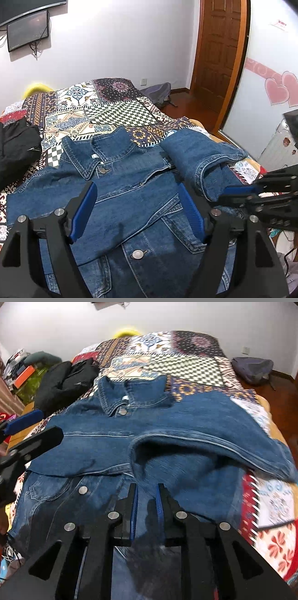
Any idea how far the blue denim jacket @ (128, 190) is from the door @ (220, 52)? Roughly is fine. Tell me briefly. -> Looks like 76 inches.
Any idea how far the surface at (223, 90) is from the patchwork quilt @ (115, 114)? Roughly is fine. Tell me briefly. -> Looks like 65 inches.
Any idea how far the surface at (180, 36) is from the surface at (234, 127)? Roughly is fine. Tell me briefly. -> Looks like 54 inches.
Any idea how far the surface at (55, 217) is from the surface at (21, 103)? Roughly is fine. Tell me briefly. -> Looks like 27 inches.
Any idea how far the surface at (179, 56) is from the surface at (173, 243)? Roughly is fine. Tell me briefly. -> Looks like 82 inches.
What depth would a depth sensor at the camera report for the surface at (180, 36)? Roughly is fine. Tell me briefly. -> 55 inches from the camera.
